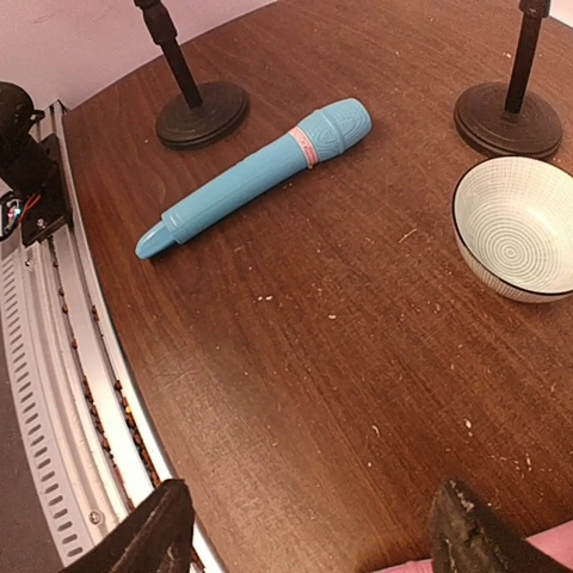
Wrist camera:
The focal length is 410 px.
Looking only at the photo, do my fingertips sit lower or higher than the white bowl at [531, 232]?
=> In the photo, the fingertips appear lower than the white bowl at [531, 232].
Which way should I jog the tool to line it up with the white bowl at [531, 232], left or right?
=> I'm going with right.
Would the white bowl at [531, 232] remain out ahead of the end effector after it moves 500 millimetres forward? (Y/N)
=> N
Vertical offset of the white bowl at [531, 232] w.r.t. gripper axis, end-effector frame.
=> Go 13 millimetres up.
